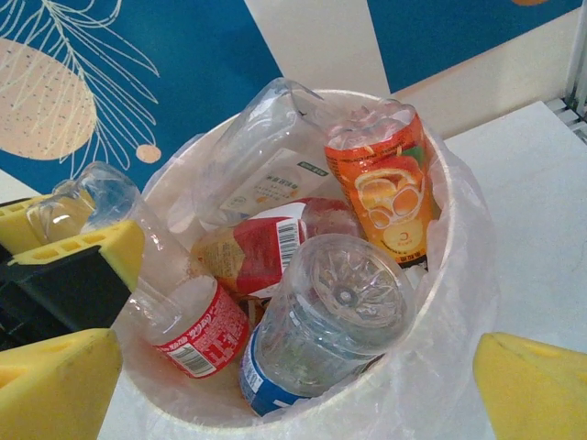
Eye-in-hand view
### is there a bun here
No

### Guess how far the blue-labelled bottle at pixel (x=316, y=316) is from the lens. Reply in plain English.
The range from the camera to the blue-labelled bottle at pixel (x=316, y=316) is 18.3 cm.

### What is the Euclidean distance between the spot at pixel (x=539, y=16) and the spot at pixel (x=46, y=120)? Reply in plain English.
Going straight from the spot at pixel (x=539, y=16) to the spot at pixel (x=46, y=120) covers 64.6 cm.

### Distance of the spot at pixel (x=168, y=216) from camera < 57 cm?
Yes

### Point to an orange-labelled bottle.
(x=380, y=188)

